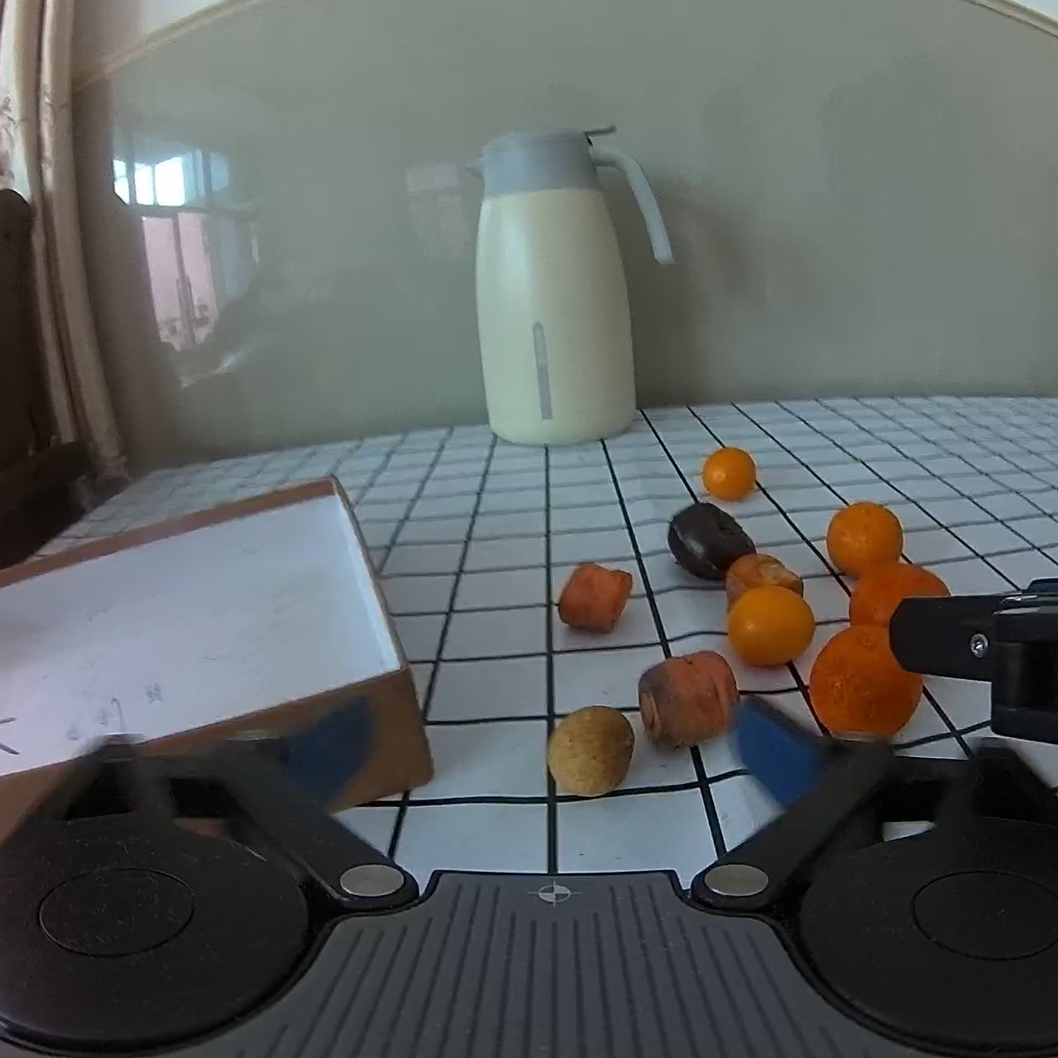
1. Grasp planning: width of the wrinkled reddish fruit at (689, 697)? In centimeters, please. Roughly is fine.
~3 cm
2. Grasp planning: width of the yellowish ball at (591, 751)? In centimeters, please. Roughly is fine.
~3 cm
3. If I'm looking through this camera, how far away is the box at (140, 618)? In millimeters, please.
~300 mm
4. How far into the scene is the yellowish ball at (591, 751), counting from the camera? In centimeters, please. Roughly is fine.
~18 cm
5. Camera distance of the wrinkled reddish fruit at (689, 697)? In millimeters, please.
~187 mm
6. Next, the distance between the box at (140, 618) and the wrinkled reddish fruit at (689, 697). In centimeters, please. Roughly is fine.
~30 cm
